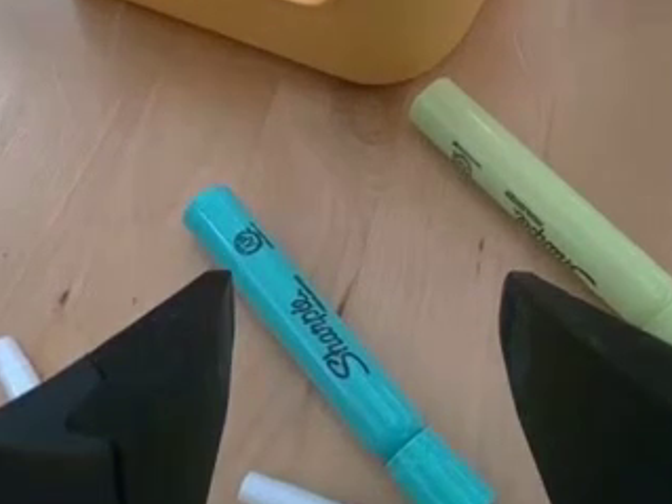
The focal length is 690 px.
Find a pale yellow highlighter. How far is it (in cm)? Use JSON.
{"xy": [582, 239], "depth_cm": 19.0}
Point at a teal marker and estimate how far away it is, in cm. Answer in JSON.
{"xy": [447, 490], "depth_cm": 16.6}
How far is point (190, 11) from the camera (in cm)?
24.2
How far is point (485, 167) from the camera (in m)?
0.21
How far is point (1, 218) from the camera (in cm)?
24.2
